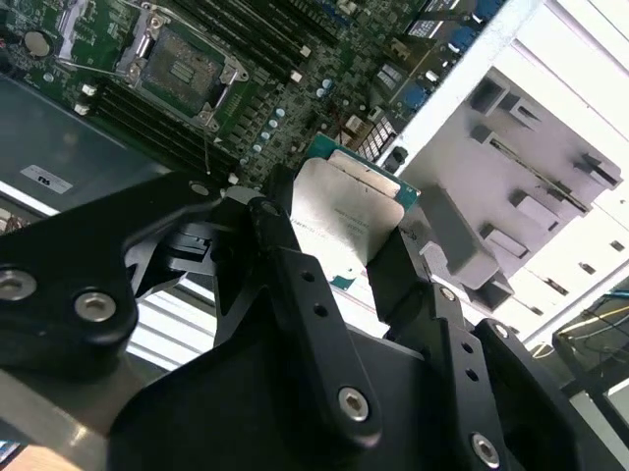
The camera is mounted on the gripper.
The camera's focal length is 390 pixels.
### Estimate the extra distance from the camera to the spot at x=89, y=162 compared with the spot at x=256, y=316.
Around 23.6 centimetres deeper.

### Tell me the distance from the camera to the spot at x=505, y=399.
Its depth is about 10.1 centimetres.

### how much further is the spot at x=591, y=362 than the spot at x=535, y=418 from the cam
Depth difference is 134.6 centimetres.

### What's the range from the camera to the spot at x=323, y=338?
Roughly 7.3 centimetres.

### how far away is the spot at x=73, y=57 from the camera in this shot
Somewhere near 34.4 centimetres.

